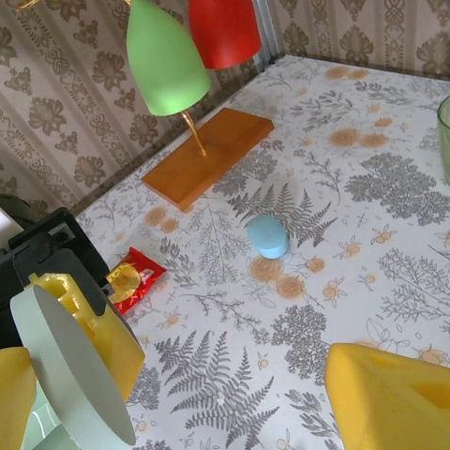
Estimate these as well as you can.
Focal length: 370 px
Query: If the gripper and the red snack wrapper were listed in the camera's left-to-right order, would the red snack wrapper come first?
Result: yes
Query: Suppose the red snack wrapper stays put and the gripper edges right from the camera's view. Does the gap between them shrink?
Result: no
